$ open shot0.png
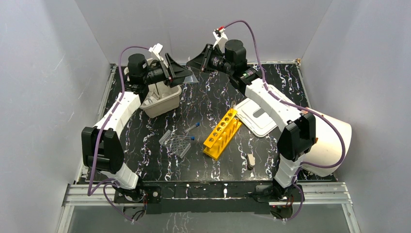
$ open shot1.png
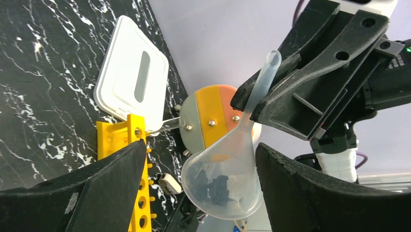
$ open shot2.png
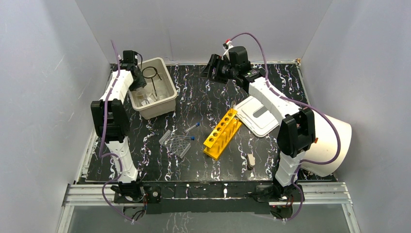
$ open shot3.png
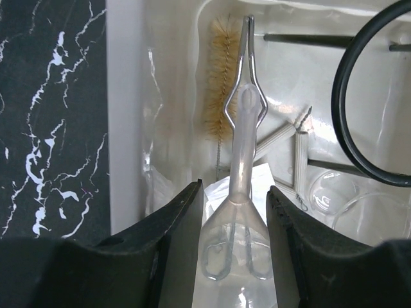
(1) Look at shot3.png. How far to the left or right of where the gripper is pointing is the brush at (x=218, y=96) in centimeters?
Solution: 1.4 to the left
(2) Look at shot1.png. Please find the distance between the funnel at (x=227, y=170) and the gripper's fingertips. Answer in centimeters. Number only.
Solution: 2.8
